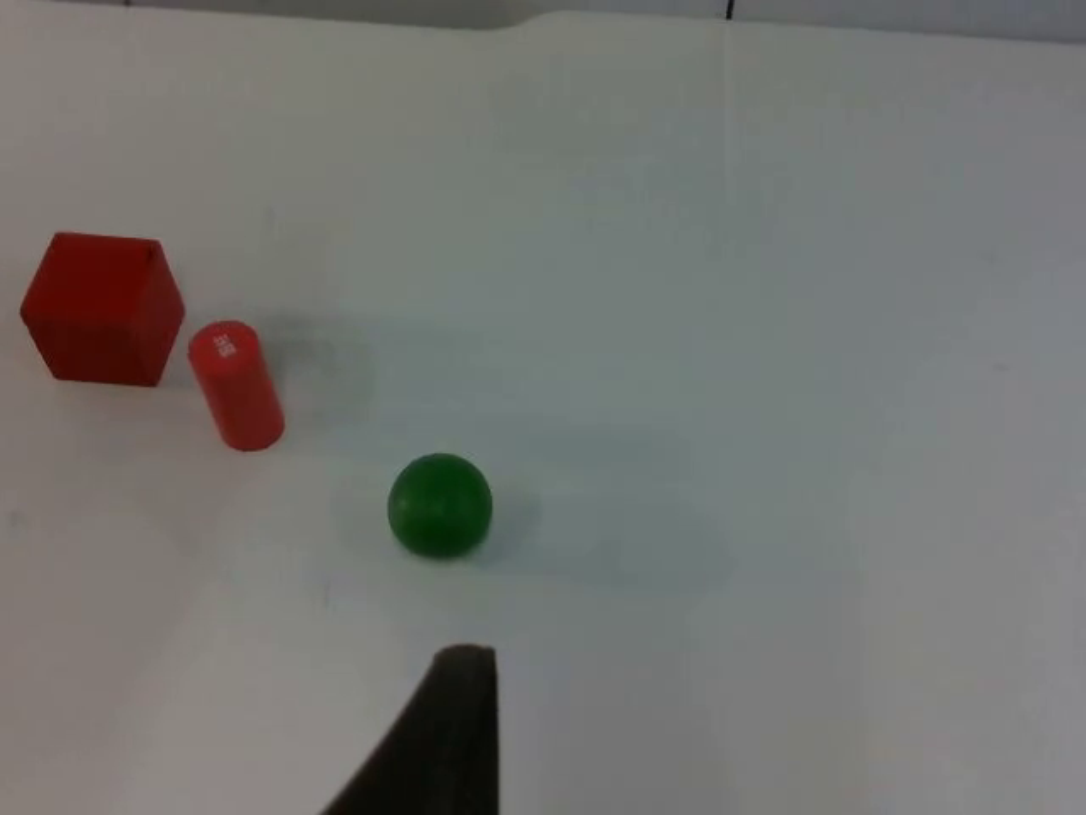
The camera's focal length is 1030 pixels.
Viewed from the camera, which direction does the red cube at pixel [104, 309] move if it trades places with the green ball: right or left? Answer: right
A lid slides in horizontally and hides the red cube at pixel [104, 309] only after hiding the green ball. From which side of the image does it enter: right or left? Answer: right
If paint floods the photo upward from the bottom, does the red cube at pixel [104, 309] stay clear of it longer than the green ball? Answer: yes
